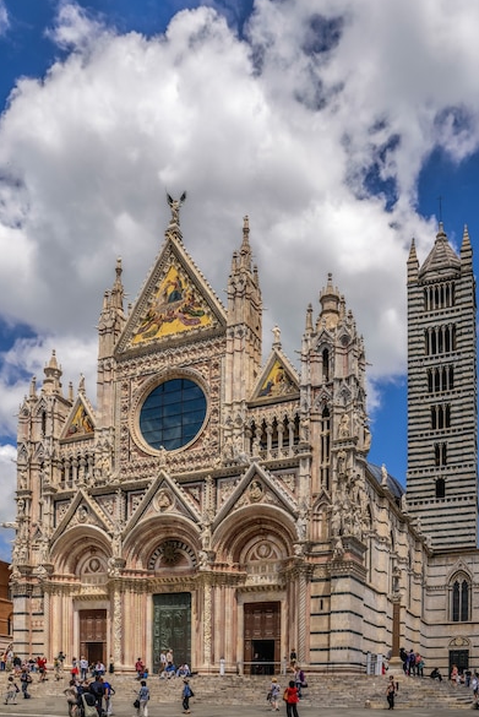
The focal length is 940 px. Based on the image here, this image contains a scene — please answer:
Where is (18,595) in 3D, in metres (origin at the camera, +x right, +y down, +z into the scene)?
(-10.58, 11.34, 44.70)

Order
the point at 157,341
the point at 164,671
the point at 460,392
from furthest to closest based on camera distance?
the point at 460,392 > the point at 157,341 > the point at 164,671

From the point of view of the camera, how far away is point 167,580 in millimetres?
41668

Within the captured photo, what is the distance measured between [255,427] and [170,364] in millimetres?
5944

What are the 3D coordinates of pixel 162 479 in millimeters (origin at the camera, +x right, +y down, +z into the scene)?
(-3488, 5481, 42210)

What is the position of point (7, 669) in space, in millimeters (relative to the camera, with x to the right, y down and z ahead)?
(-10865, 14602, 43701)

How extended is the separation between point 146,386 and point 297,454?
9.29 m

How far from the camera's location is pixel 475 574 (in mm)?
56148

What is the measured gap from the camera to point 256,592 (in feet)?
131

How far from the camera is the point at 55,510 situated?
45.6 meters

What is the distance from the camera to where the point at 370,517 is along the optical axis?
42.1m

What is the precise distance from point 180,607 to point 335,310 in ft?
48.8

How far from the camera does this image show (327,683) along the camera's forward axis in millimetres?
34902

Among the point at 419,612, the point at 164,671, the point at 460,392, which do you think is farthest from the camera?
the point at 460,392

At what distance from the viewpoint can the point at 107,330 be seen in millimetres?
47134

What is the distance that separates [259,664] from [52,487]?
13579mm

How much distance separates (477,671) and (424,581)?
5786mm

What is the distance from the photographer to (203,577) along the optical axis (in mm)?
39652

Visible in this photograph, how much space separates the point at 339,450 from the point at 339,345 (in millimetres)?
4702

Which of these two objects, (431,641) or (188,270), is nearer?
(188,270)

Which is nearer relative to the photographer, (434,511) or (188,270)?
(188,270)

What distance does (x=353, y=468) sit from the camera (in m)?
38.0

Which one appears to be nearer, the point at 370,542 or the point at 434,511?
the point at 370,542
